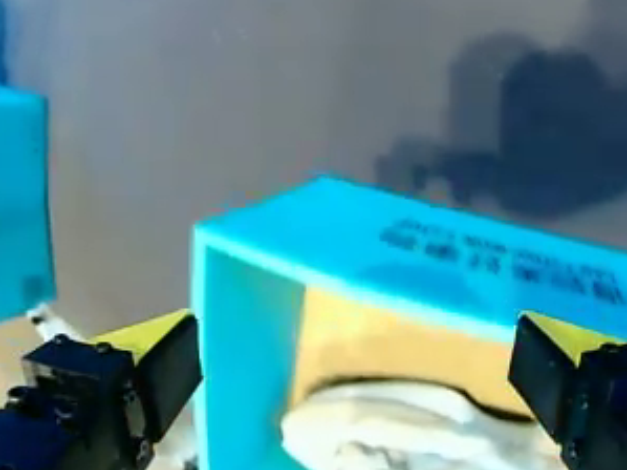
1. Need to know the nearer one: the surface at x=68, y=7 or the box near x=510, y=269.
The box near x=510, y=269.
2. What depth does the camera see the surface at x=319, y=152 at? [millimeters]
Approximately 332 mm.
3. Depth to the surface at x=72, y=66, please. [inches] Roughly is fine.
Approximately 18 in.
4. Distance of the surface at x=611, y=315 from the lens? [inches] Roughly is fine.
Approximately 7 in.
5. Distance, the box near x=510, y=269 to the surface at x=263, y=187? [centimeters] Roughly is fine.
Approximately 21 cm.
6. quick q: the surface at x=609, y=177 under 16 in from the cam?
Yes.
